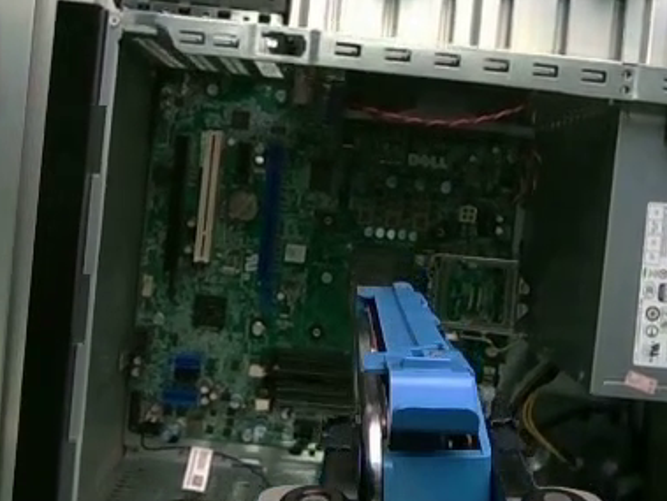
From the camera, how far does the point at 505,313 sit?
45.2 cm

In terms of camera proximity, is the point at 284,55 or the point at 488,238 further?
the point at 488,238

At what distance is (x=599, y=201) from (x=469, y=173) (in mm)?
132

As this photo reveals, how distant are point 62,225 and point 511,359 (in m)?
0.306

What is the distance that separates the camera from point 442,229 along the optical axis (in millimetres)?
459

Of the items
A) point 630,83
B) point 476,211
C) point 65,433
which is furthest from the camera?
point 476,211

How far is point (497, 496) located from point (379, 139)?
34.6 centimetres

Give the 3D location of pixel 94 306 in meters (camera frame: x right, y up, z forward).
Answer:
(-0.106, -0.025, 0.317)

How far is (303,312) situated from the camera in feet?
1.532

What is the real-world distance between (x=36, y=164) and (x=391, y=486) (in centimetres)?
41.8

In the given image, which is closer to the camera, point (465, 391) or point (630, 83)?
point (465, 391)

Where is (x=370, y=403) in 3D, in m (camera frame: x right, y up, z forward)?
(0.008, -0.033, 0.153)

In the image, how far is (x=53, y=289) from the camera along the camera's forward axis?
0.310 metres

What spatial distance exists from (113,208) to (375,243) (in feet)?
0.580

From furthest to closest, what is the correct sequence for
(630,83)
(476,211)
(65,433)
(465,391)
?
(476,211) → (65,433) → (630,83) → (465,391)

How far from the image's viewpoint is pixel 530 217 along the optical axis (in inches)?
17.90

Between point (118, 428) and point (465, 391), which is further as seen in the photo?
point (118, 428)

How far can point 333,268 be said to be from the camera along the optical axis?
46.4 cm

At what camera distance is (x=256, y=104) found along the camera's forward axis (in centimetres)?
45.5

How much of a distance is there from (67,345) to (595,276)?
244 mm

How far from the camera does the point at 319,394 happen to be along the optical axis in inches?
18.45

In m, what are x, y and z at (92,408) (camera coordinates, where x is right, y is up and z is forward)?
(-0.117, -0.077, 0.350)

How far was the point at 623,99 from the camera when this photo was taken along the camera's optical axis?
0.993 feet
